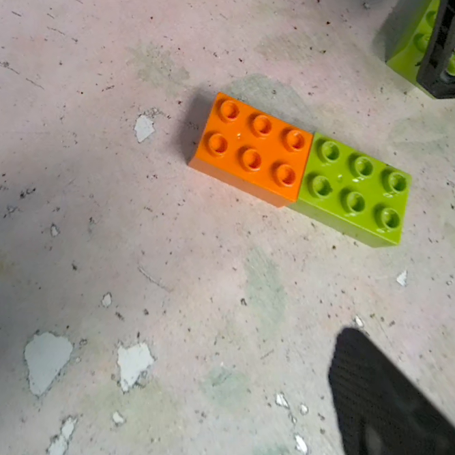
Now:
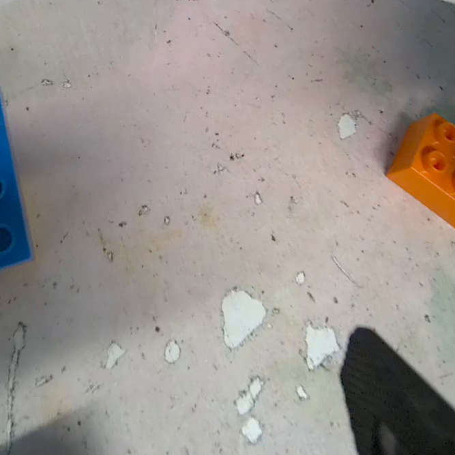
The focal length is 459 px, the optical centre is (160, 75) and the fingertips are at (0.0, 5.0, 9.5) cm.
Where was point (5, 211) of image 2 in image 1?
out of view
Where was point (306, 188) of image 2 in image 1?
[105, 204]
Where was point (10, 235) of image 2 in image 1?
out of view
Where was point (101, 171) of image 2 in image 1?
out of view
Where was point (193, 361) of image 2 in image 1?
out of view
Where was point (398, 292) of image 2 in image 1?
[211, 284]
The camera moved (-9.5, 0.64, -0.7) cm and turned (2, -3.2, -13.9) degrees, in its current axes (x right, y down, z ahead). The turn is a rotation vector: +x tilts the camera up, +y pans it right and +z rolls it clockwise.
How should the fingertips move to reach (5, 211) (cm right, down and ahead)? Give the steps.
Match in image 1: out of view, so can't triangulate
Depth ≈ 15.7 cm
Right of the camera ≈ -5.3 cm
Down from the camera ≈ 4.3 cm
From the fingertips = (right, down, depth) − fingertips = (-5.3, 4.3, 15.7) − (0.0, 5.0, 9.5) = (-5.3, -0.7, 6.2) cm
If I closed now, would that point be between the fingertips? no
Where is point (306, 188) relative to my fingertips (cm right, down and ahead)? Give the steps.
Match in image 1: (105, 204)
Lens distortion: small
Without the rotation = (105, 204) rotated by (-2, 3.2, 13.9) degrees = (99, 206)
Parallax in x = 99 − 306 = -207 px
Pixels from centre = 99 − 160 = -61 px
Depth = (focal length × move right − pixels from centre × move ahead) ÷ parallax = (459 × (-9.5) − (-61) × (-0.7)) ÷ (-207) = (-4360.5 − 42.7) ÷ (-207) = -4403.2 ÷ (-207) = 21.3 cm
Right of the camera ≈ 6.8 cm
Down from the camera ≈ 4.9 cm
From the fingertips = (right, down, depth) − fingertips = (6.8, 4.9, 21.3) − (0.0, 5.0, 9.5) = (6.8, -0.1, 11.8) cm
If I closed now, would that point be between the fingertips? no
